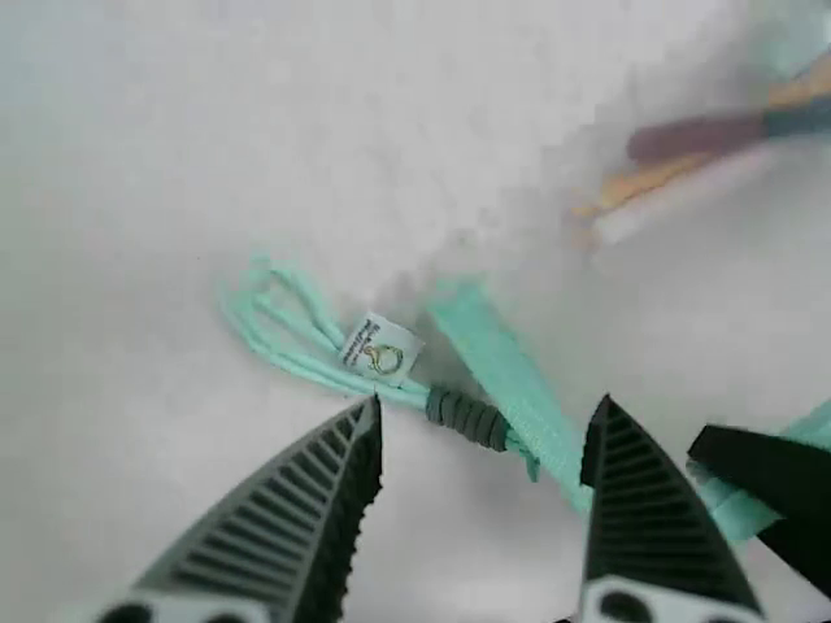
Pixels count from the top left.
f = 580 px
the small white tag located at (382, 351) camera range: 25.2 centimeters
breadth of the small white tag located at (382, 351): 3.0 centimeters
